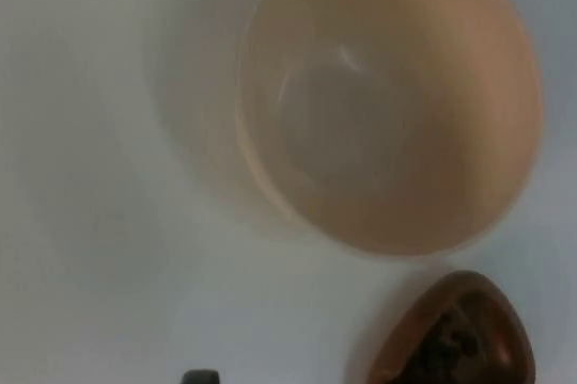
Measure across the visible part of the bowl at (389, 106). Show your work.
Physical size ≈ 13.7 cm
Edges: (238, 111), (542, 111)
Size in pixels = 542 − 238 = 304 px
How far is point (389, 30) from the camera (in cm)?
32.5
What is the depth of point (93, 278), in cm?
30.9
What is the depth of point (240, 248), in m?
0.33
